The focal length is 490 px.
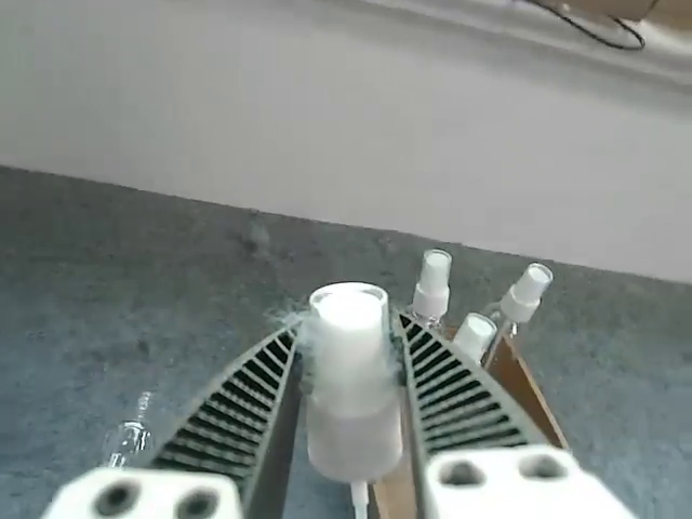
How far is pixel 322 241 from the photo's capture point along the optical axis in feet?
1.689

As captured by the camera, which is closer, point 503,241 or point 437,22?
point 437,22

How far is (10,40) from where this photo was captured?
0.417 metres

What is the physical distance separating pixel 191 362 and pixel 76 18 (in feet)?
0.991

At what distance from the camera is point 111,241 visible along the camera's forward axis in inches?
17.66

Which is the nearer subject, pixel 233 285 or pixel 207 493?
pixel 207 493

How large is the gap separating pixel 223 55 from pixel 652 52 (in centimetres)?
36.5

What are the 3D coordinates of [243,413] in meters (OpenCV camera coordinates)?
(-0.020, 0.031, 0.098)

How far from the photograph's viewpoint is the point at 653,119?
48.2 cm

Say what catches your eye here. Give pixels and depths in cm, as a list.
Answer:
- pale wall [325, 97]: 45.8 cm

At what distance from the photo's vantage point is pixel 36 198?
1.534 ft

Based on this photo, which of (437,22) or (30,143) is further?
(30,143)

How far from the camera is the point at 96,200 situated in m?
0.484

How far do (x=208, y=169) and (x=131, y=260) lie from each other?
12.3 cm

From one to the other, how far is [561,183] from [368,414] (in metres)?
0.482

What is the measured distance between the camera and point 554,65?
17.50 inches

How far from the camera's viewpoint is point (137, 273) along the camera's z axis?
42.8 cm

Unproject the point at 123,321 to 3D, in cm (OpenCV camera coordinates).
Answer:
(-17.6, 4.9, 38.9)
